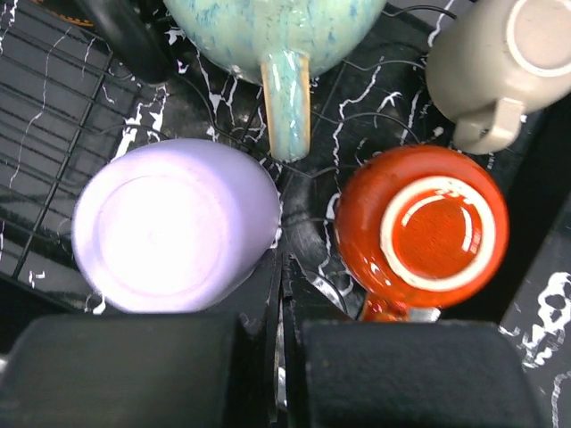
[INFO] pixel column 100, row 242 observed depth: 0.103 metres
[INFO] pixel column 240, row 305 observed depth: 0.086 metres
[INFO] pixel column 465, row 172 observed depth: 0.154 metres
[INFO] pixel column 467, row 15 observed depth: 0.169 metres
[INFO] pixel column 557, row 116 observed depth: 0.203 metres
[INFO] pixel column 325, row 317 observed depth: 0.078 metres
